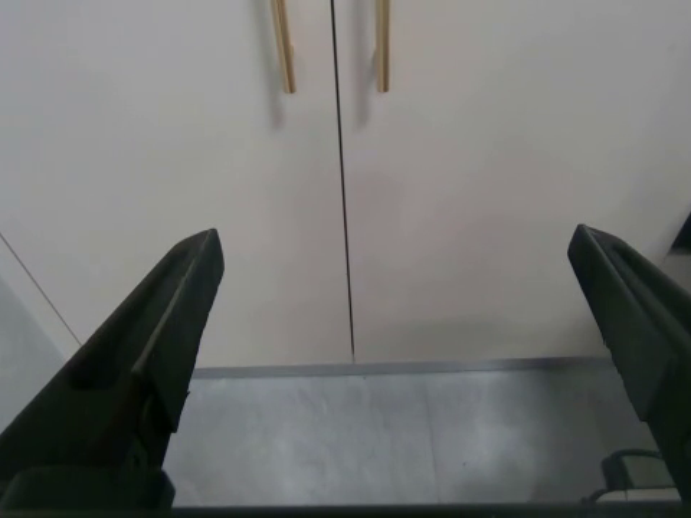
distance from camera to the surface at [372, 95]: 44.5 cm
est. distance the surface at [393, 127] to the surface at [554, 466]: 61.3 cm
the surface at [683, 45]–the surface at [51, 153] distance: 61.6 cm
